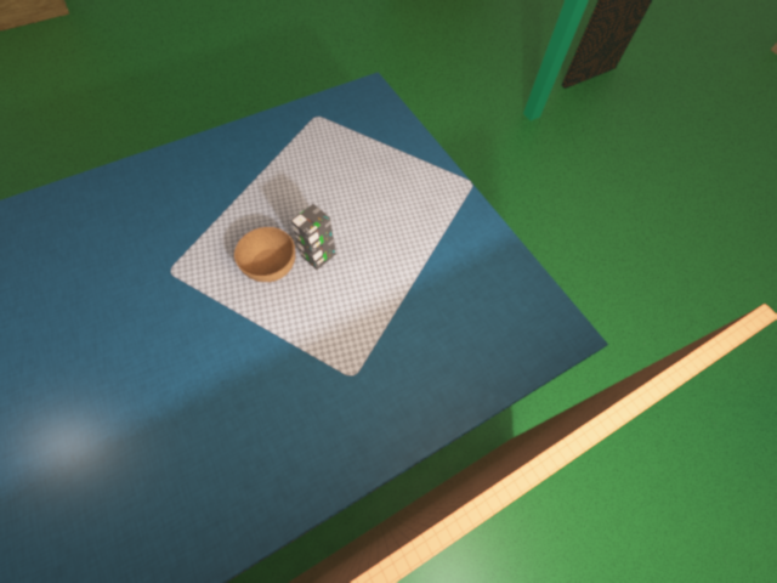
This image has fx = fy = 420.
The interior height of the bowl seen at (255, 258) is 4.8 cm.
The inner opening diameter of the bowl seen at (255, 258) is 11.1 cm.
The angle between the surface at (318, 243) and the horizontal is 90 deg.
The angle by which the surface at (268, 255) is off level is 1 deg.
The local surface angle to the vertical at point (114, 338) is 90 deg.
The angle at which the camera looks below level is 62 deg.
